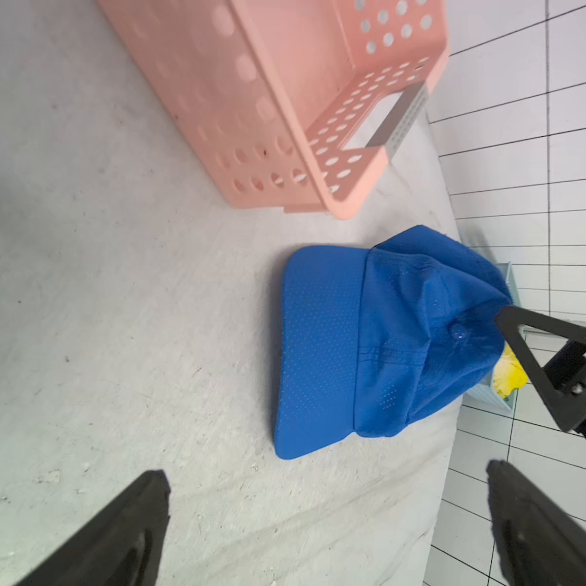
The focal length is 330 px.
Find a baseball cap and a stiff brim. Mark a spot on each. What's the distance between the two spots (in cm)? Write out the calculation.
Baseball cap: at (391, 336), depth ≈ 26.4 cm
Stiff brim: at (323, 279), depth ≈ 25.4 cm
Offset across the image ≈ 7.0 cm
Depth offset = 26.4 - 25.4 = 1.0 cm
Total distance = √(offset across the image² + depth offset²) = √(7.0² + 1.0²) = 7.1 cm
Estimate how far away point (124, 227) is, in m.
0.16
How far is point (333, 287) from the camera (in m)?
0.26
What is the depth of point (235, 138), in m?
0.15
